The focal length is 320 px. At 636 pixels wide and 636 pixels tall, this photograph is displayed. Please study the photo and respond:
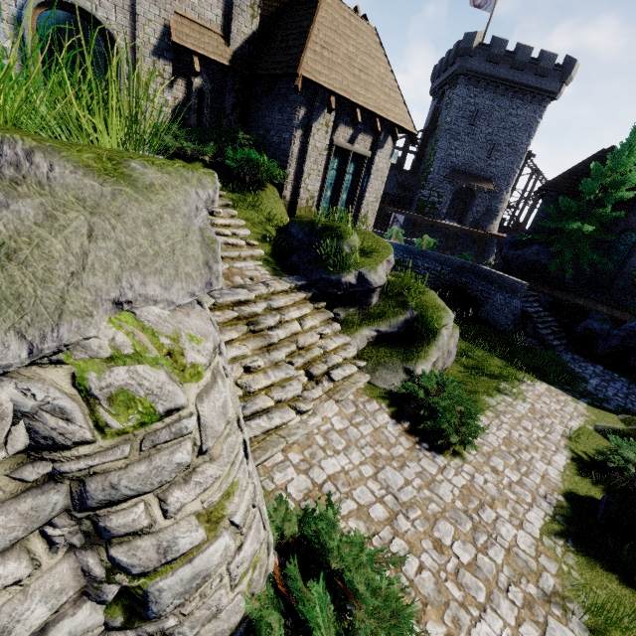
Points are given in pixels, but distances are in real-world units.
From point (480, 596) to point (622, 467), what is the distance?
5999mm

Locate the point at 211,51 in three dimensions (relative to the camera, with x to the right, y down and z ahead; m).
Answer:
(-3.54, -8.85, 10.55)

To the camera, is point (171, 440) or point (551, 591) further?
point (551, 591)

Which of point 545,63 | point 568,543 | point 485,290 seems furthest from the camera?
point 545,63

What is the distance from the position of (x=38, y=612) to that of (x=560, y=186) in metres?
29.4

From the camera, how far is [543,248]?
20688mm

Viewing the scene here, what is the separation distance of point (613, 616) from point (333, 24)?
16305 mm

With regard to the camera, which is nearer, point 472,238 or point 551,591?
point 551,591

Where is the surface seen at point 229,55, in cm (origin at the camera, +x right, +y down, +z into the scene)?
(-308, -910, 1101)

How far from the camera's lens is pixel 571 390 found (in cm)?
1254

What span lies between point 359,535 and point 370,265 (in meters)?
6.19

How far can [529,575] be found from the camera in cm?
477

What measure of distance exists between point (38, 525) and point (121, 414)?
59 cm

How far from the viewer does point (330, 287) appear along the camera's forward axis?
830 centimetres

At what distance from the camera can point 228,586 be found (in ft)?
8.17

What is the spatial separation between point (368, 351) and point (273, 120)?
916 centimetres

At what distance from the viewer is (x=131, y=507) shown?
5.68ft

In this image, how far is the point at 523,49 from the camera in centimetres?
3055

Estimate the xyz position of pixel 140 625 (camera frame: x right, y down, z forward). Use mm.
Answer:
(-1131, 1961, 2027)

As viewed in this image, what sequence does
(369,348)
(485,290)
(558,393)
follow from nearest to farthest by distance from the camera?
(369,348)
(558,393)
(485,290)

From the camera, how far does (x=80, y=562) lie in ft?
5.65

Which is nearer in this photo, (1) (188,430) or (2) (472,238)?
(1) (188,430)

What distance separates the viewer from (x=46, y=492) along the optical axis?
147cm
